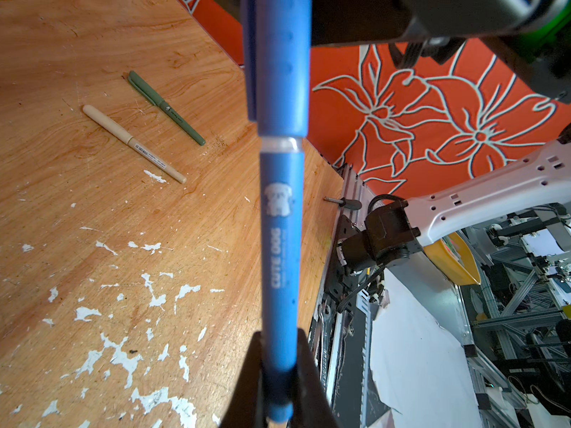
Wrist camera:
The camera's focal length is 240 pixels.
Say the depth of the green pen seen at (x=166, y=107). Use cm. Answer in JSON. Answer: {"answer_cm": 35.1}
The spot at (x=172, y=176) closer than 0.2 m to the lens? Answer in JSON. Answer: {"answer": false}
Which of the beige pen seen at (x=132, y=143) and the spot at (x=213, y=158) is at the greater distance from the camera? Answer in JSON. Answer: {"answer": "spot at (x=213, y=158)"}
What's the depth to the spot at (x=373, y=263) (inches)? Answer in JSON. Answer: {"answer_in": 17.3}
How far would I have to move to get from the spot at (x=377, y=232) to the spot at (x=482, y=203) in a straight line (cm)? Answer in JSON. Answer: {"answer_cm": 13.8}
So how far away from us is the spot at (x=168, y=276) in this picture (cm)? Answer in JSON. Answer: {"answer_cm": 26.4}
